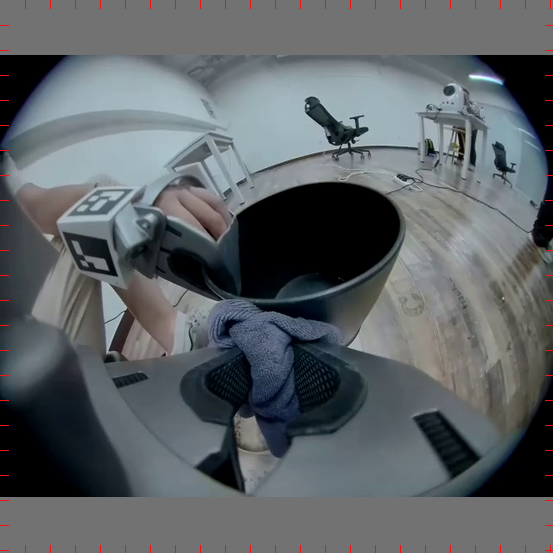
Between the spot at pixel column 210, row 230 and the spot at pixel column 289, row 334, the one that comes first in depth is the spot at pixel column 289, row 334.
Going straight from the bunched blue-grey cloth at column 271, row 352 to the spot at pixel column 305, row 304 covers 3.8 centimetres.
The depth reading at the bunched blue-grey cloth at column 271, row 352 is 7.7 centimetres.
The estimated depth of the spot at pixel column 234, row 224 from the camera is 15.3 centimetres.
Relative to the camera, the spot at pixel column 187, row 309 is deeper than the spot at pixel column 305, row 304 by 39.0 centimetres.
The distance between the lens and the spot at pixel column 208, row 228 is 12.3 centimetres.
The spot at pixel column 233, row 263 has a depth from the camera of 14.0 centimetres.
